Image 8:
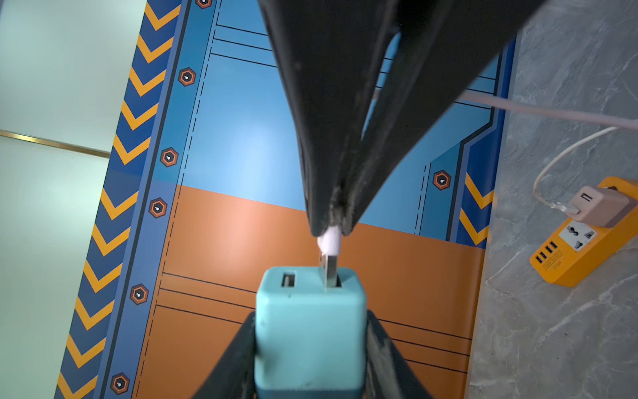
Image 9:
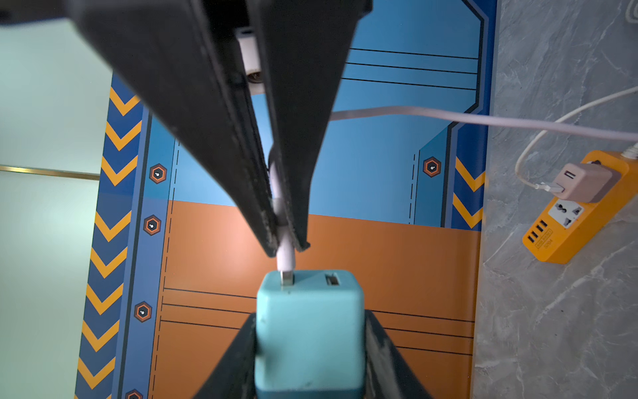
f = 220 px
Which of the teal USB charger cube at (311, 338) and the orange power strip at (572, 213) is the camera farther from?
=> The orange power strip is more distant.
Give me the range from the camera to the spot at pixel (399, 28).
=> It's 21.6 inches away.
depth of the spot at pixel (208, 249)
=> The depth is 21.3 inches.
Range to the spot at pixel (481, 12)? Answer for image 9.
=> 21.5 inches from the camera.
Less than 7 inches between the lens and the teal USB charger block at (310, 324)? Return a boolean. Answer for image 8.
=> True
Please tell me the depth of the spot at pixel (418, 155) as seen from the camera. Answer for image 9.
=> It's roughly 21.4 inches from the lens.
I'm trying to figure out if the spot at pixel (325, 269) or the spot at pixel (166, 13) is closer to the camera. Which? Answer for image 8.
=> It's the spot at pixel (325, 269).
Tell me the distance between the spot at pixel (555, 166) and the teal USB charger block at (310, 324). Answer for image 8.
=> My estimate is 21.5 inches.
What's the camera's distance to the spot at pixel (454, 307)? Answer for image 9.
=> Estimated at 21.1 inches.
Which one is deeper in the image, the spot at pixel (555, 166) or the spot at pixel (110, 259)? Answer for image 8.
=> The spot at pixel (110, 259) lies farther out.
